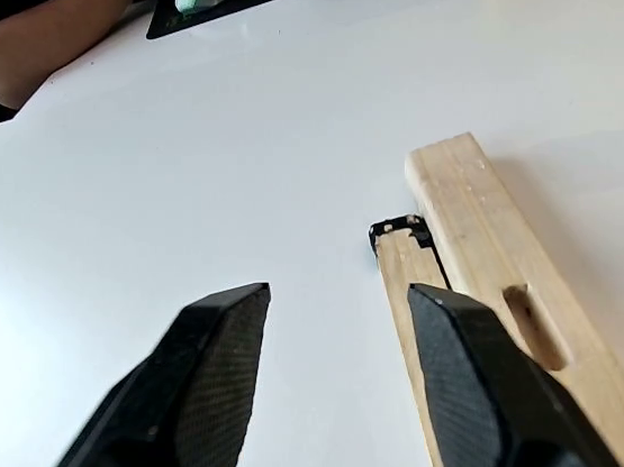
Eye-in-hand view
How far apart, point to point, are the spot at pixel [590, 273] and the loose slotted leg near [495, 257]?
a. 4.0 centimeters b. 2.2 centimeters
a
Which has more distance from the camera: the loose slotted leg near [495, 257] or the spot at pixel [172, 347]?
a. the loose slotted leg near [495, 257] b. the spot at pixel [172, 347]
a
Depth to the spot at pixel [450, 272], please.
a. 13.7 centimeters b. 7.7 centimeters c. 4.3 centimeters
a
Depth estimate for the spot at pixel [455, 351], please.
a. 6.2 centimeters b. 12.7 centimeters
a
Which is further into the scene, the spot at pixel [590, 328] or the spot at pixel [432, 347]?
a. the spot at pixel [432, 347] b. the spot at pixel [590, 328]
b
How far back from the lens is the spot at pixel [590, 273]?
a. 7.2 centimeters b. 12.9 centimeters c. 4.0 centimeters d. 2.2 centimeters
b
